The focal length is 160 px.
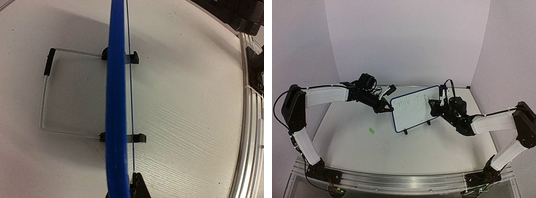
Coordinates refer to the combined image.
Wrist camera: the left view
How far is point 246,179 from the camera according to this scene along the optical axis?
282 millimetres

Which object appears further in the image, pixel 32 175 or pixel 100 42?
pixel 100 42

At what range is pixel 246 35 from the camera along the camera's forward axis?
53.9 cm

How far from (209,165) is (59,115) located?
11.84 inches

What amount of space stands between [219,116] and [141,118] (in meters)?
0.193

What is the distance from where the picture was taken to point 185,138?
11.49 inches

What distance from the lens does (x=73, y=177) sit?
216mm

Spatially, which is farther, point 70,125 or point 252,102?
point 252,102

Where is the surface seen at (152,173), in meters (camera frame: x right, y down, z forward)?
(0.035, 0.125, 0.251)

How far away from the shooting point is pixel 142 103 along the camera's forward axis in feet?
0.970

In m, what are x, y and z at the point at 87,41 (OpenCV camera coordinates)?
(-0.093, -0.121, 0.316)

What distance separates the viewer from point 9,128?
0.692 feet

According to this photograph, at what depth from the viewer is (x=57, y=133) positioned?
23.4 cm

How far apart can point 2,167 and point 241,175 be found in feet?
1.556

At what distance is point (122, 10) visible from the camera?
6.4 centimetres

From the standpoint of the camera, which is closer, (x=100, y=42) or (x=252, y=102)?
(x=100, y=42)

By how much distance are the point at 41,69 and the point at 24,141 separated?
5.24 inches
